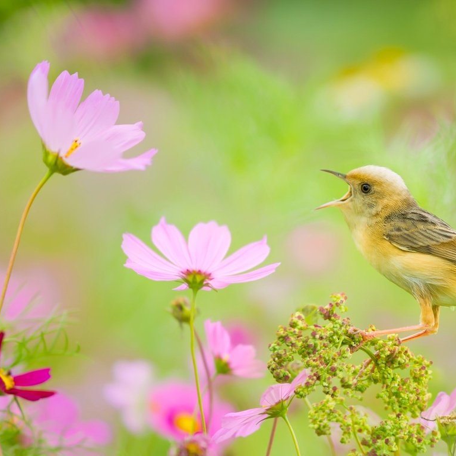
Judging from the image, how far is the flower stem at (8, 279) from the magenta flower at (196, 257), in inches? Answer: 3.2 inches.
Of the surface at (389, 254) and the flower stem at (8, 279), which one is farther from the camera? Answer: The surface at (389, 254).
Order the surface at (382, 256) and the surface at (188, 262) by distance to the camera: which is closest? Answer: The surface at (188, 262).
Estimate, in the real 3D scene, the distance from the surface at (423, 278) to the surface at (382, 256). (Unit: inches) Answer: 1.0 inches.
